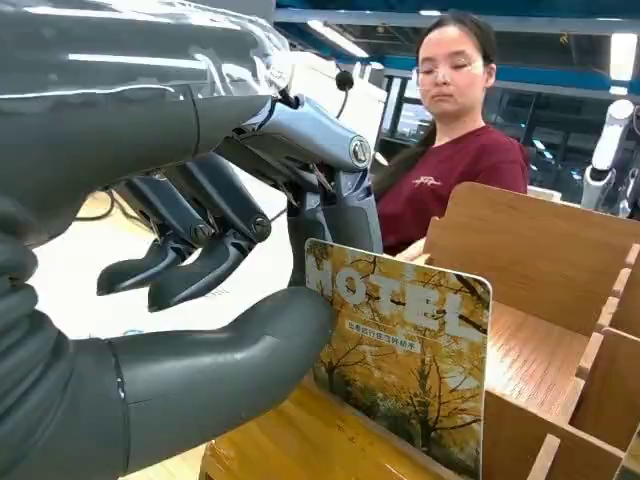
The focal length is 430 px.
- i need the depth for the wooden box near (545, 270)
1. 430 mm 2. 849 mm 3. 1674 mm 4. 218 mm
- 4
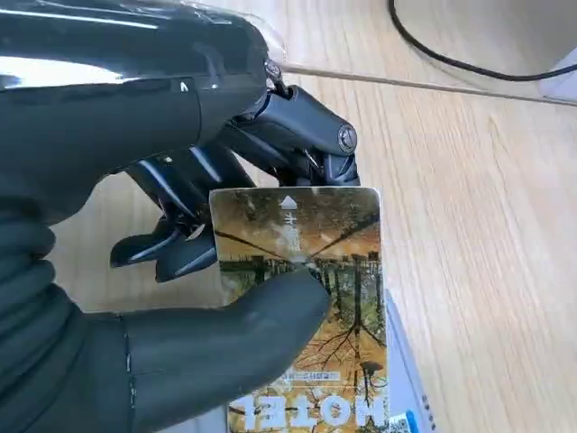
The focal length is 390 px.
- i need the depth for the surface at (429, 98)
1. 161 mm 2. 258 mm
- 2
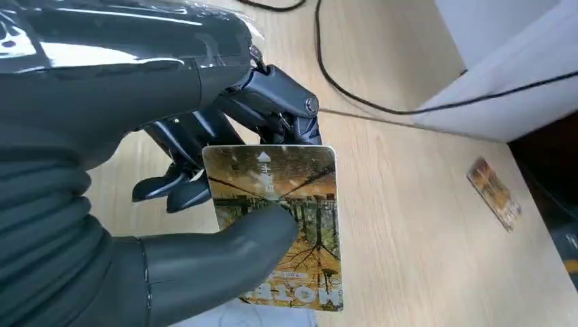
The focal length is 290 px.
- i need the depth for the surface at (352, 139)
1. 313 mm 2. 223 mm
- 1
